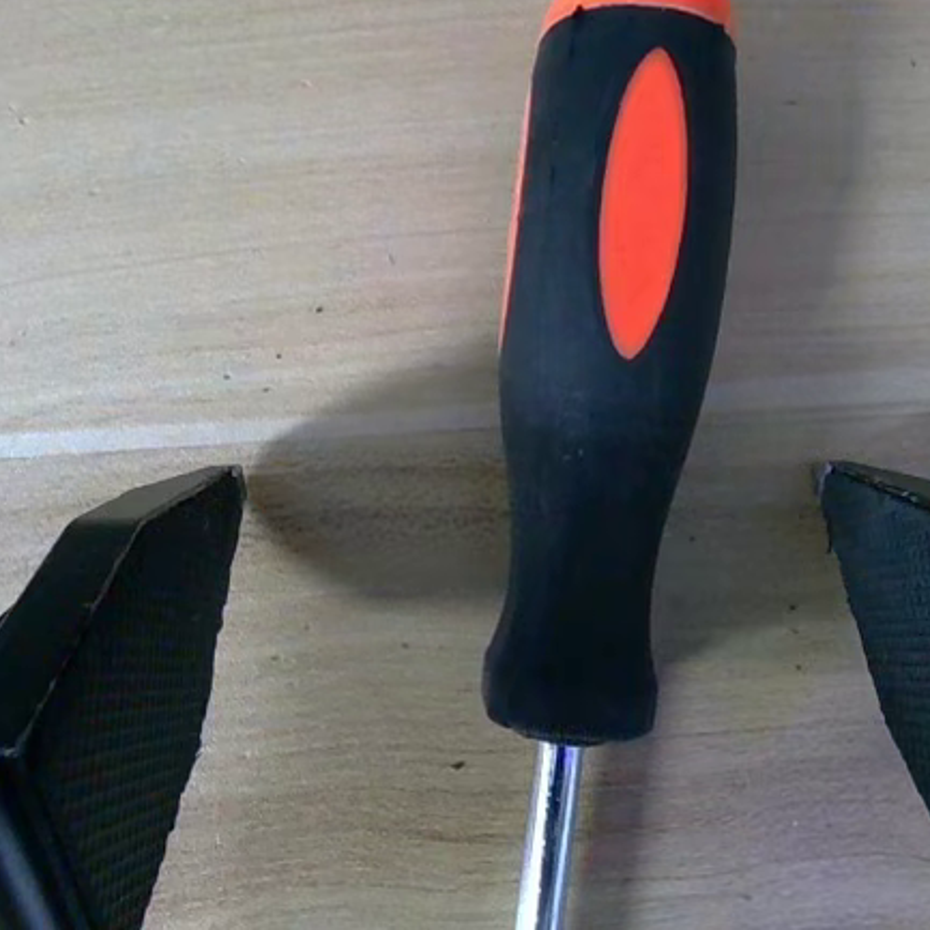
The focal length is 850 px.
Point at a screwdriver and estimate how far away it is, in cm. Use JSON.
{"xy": [619, 233], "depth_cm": 8.8}
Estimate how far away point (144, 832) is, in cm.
7.1
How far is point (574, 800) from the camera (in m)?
0.099
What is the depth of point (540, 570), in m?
0.091
